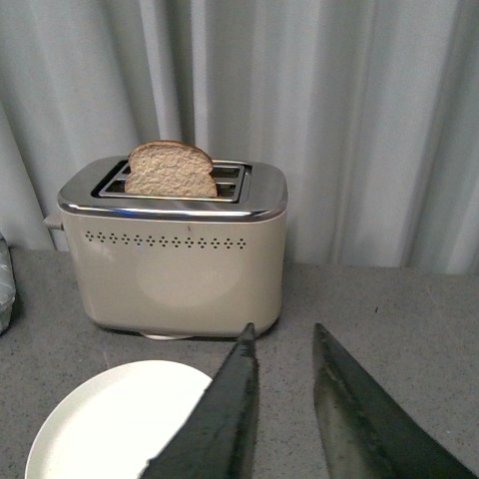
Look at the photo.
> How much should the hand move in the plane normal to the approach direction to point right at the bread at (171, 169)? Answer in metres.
The sideways and vertical offset from the gripper's axis to the bread at (171, 169) is 0.086 metres to the left and 0.076 metres down.
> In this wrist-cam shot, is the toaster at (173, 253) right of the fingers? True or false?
False
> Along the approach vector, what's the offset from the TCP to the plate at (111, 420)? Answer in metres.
0.177 metres or so.
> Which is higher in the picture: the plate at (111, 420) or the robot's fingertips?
The robot's fingertips are higher in the picture.
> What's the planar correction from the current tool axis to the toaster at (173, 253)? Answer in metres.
Go 0.081 metres to the left and 0.149 metres down.
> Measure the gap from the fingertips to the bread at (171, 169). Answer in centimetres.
Around 35.9 centimetres, I'd say.
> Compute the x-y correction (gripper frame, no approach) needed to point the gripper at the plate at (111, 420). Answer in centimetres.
In the gripper's frame, pointing the fingers straight at the plate at (111, 420) calls for a shift of 13.9 centimetres to the left and 28.0 centimetres down.
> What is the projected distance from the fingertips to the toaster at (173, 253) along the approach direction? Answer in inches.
Looks like 11.1 inches.
